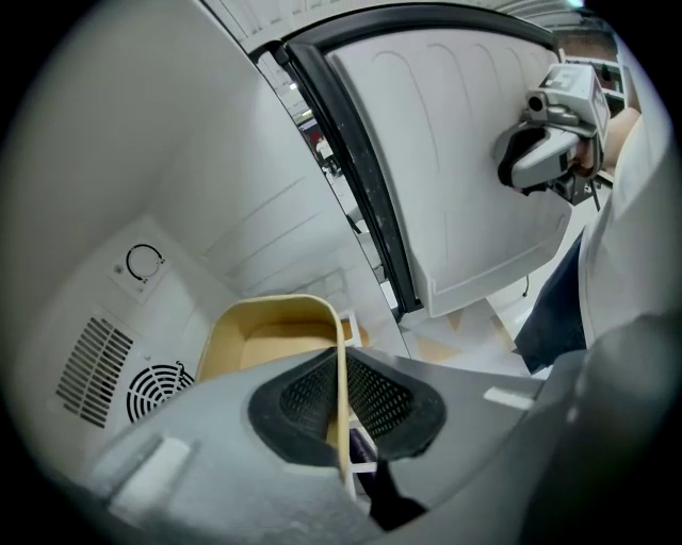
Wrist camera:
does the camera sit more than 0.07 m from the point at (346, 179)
Yep.
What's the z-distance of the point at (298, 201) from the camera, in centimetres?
~16.1 cm.
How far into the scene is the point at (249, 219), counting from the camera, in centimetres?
~16.3 cm.
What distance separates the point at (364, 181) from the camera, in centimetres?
~15.2 cm.
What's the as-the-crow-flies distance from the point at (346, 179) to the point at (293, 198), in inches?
~2.3 in.
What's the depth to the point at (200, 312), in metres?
~0.172 m.
